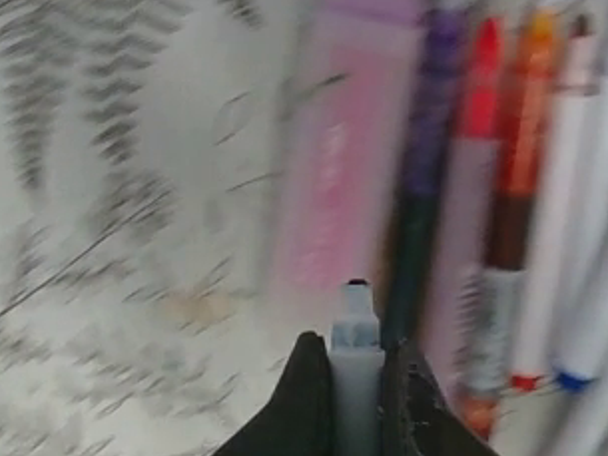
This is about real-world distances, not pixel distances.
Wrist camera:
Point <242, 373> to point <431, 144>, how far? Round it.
7 centimeters
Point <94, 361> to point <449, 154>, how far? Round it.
10 centimeters
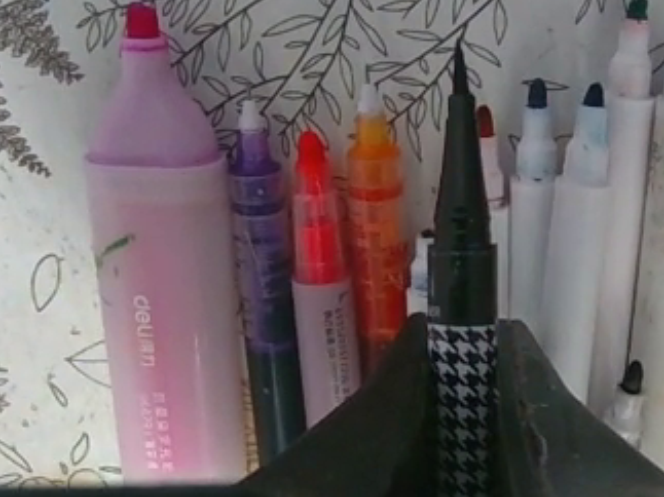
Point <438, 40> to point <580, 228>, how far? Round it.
4 centimeters
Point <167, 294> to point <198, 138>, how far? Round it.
3 centimeters
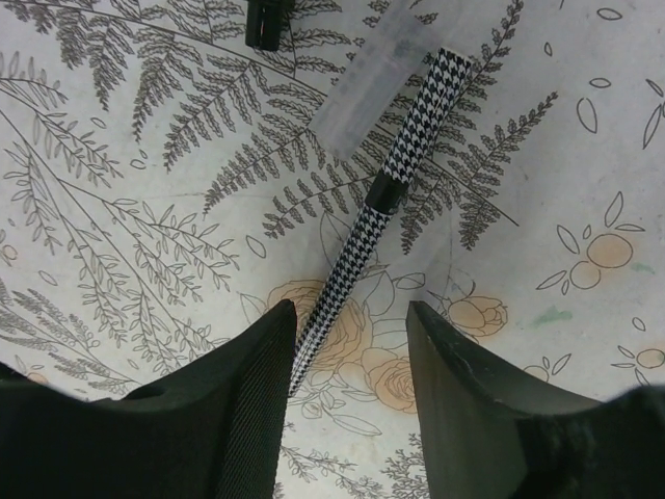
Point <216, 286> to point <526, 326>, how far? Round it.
11 centimeters
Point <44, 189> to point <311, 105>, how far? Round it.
10 centimeters
